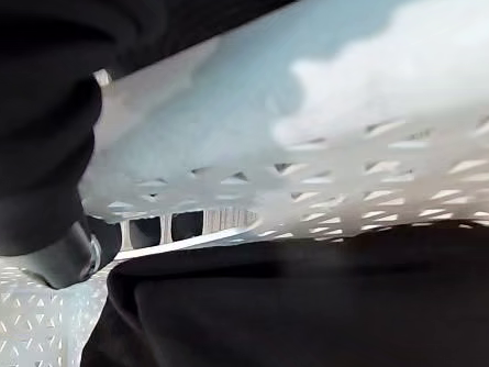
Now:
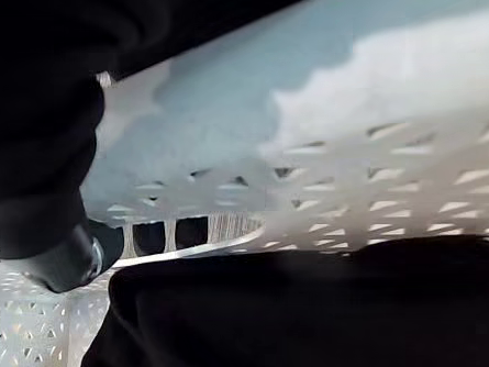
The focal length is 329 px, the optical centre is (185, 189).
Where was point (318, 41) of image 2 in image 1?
moved
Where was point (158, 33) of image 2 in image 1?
on the gripper
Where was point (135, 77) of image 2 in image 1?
on the gripper
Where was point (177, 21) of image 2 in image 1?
on the gripper
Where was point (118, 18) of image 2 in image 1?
on the gripper
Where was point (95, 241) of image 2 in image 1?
on the gripper
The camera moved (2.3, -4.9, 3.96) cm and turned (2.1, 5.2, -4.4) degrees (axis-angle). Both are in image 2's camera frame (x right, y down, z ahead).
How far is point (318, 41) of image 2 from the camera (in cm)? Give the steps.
Match in image 1: it moved, so can't triangulate
Estimated depth: about 5.2 cm
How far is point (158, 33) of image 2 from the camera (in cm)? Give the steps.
Match in image 1: it moves with the camera, so can't triangulate
Estimated depth: about 5.6 cm
